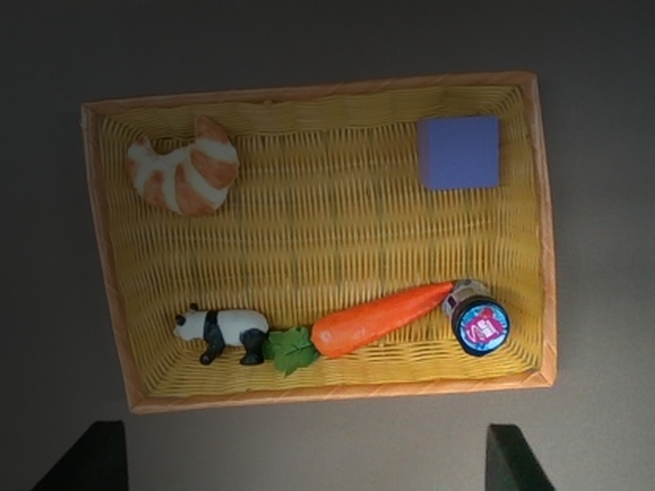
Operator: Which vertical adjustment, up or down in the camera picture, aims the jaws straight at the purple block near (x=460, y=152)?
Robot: Up
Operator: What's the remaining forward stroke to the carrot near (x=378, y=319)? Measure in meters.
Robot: 0.414 m
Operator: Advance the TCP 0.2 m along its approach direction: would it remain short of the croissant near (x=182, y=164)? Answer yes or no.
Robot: Yes
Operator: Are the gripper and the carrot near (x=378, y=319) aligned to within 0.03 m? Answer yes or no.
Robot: No
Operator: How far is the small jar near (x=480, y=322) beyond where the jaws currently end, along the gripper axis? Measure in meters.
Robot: 0.356 m
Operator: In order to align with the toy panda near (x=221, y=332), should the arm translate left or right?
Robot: Left
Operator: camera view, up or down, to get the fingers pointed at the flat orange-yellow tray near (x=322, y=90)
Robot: Up
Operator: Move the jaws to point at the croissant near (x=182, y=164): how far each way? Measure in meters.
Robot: 0.135 m to the left, then 0.086 m up
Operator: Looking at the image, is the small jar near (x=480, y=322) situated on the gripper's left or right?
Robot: Right
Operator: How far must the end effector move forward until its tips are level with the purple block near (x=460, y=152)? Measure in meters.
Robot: 0.370 m
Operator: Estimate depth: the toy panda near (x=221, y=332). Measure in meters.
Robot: 0.582 m
